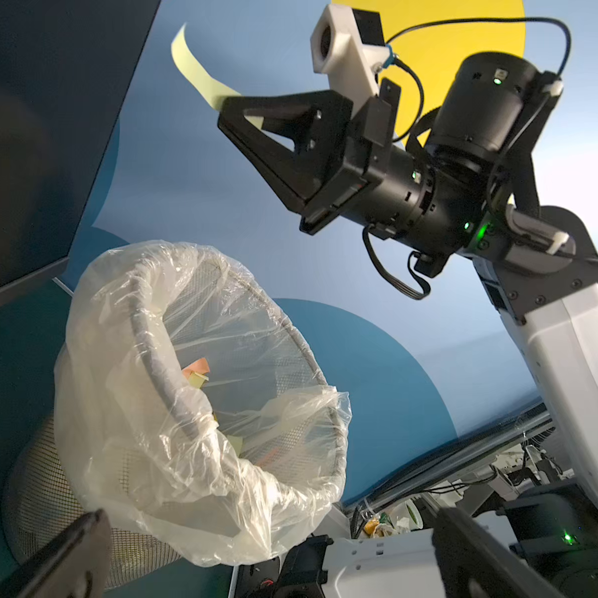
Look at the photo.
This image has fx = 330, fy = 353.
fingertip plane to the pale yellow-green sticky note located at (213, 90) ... 20.0 centimeters
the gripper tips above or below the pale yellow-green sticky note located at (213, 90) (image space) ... below
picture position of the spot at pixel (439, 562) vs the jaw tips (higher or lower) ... lower
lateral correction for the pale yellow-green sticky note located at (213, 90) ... left
